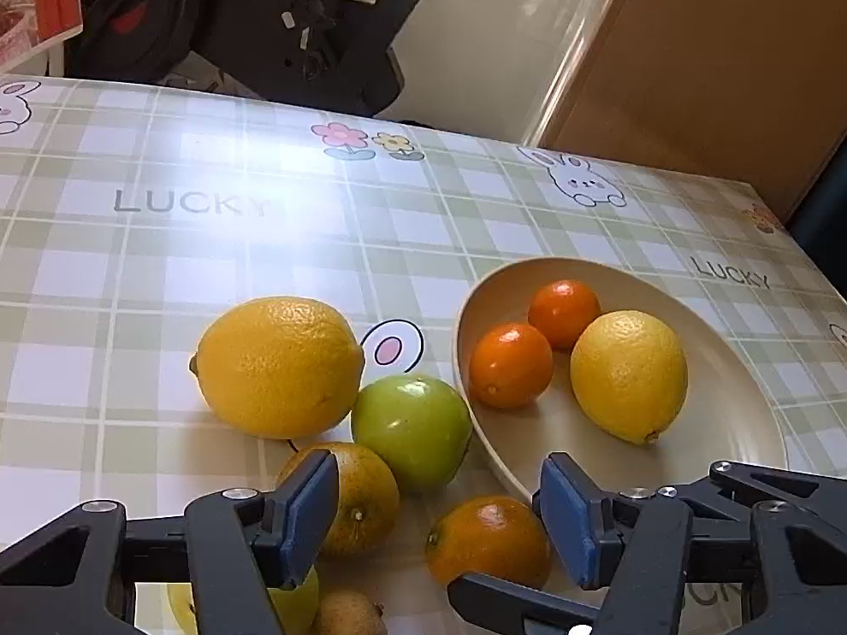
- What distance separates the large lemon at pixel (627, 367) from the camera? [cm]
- 27.1 cm.
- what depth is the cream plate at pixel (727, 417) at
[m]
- 0.328 m.
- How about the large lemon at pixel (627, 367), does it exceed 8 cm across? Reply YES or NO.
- NO.
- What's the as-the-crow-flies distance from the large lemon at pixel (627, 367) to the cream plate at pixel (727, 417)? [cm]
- 10.3 cm.
